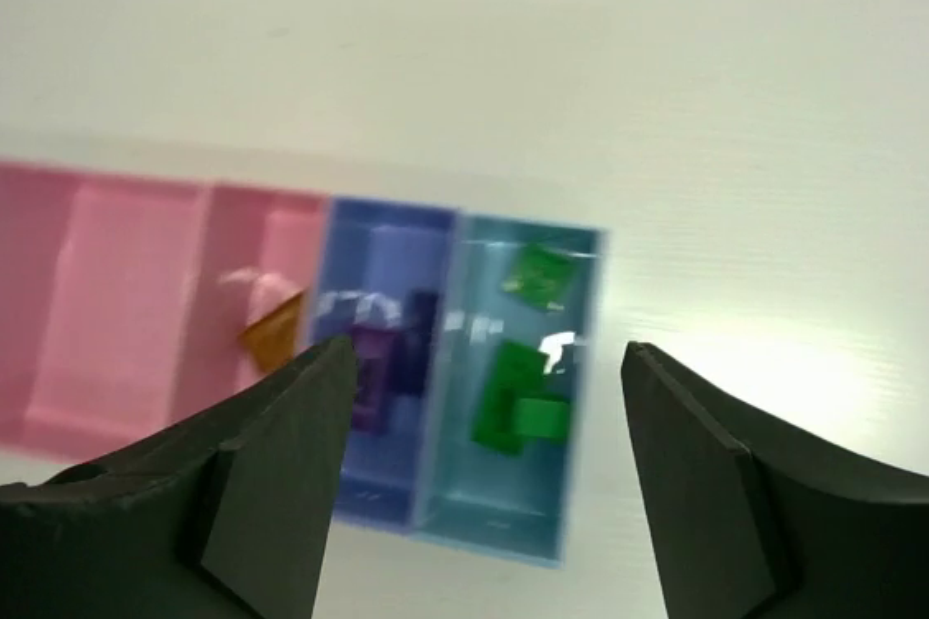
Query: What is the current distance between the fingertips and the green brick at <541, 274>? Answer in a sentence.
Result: The gap between the jaw tips and the green brick at <541, 274> is about 23.7 cm.
